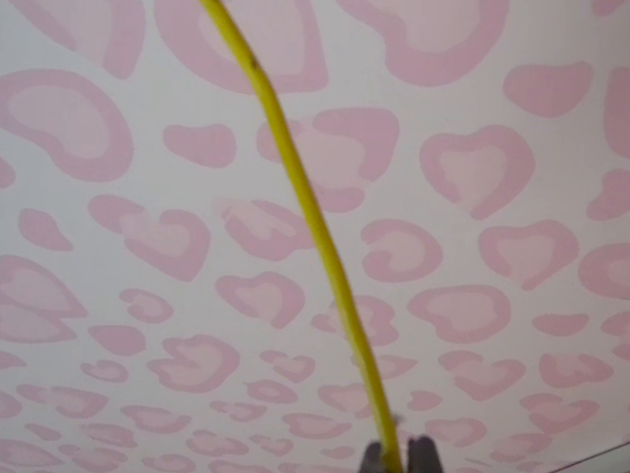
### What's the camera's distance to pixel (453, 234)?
308 mm from the camera.

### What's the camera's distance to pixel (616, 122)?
231 mm from the camera.

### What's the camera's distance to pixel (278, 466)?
627 mm from the camera.

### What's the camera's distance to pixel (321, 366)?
451 mm from the camera.

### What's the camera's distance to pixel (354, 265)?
345 mm from the camera.

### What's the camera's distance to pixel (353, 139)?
266 mm from the camera.

